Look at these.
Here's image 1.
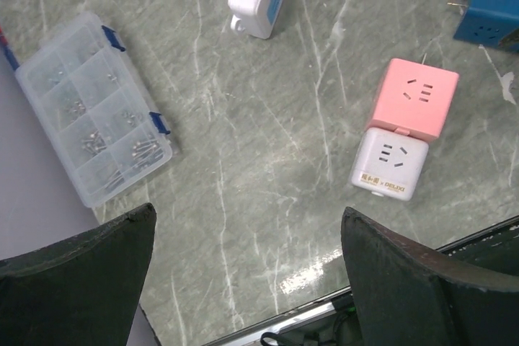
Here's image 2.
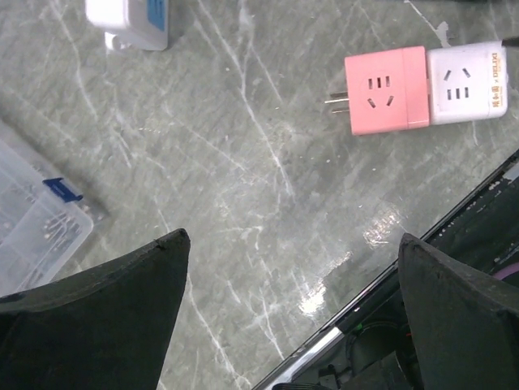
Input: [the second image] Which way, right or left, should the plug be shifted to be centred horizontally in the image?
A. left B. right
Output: A. left
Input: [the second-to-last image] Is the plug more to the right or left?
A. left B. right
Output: B. right
